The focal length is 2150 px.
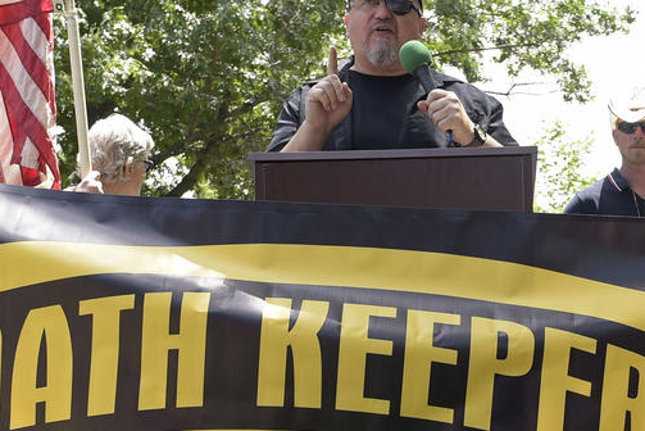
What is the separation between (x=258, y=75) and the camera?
106 ft

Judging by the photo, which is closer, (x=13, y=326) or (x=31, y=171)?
(x=13, y=326)

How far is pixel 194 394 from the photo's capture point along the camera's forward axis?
16.3 feet

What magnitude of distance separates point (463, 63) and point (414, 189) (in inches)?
1227

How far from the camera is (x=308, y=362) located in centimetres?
504

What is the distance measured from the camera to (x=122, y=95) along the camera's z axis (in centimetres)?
3186

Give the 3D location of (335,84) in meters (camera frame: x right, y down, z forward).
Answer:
(0.04, -0.40, 6.59)

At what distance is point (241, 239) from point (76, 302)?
1.50 ft

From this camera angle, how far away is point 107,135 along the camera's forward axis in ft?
26.7

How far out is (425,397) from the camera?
5030mm

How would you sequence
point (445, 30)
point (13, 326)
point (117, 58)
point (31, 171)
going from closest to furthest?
point (13, 326) < point (31, 171) < point (117, 58) < point (445, 30)

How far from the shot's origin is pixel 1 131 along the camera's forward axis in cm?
788

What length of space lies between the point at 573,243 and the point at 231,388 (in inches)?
36.3

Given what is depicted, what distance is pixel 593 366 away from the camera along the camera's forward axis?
5050 millimetres

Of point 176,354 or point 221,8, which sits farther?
point 221,8

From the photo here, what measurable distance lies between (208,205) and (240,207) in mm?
91

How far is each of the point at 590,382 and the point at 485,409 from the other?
0.84 ft

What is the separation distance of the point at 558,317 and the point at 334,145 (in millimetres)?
1972

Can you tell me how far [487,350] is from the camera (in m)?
5.09

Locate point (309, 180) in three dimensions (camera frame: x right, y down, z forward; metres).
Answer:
(-0.04, -0.10, 5.89)

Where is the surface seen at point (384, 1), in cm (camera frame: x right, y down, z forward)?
(21, -73, 736)

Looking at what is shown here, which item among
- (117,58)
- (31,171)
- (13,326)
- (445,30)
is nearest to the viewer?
(13,326)
